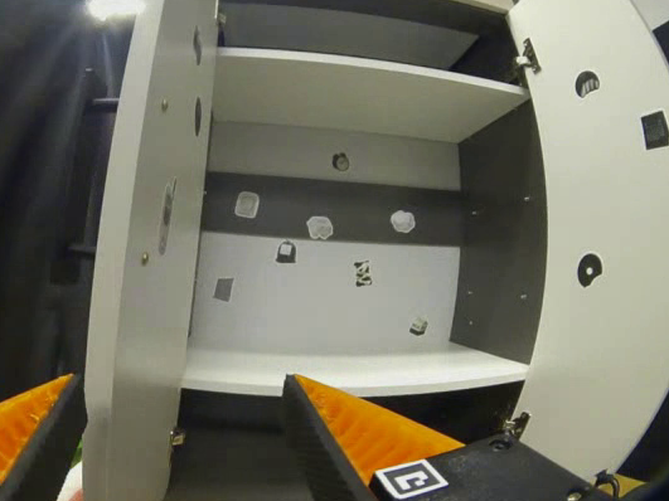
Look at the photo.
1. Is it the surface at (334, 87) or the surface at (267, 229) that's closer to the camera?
surface at (334, 87)
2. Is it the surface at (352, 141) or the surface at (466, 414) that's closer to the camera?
surface at (466, 414)
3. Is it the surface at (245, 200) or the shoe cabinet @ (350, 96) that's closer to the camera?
shoe cabinet @ (350, 96)
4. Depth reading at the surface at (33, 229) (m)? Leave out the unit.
0.800
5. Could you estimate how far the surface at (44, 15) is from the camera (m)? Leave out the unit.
0.644
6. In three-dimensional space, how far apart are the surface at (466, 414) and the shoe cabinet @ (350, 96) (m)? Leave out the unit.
0.631
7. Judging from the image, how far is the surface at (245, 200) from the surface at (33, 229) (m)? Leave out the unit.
0.596
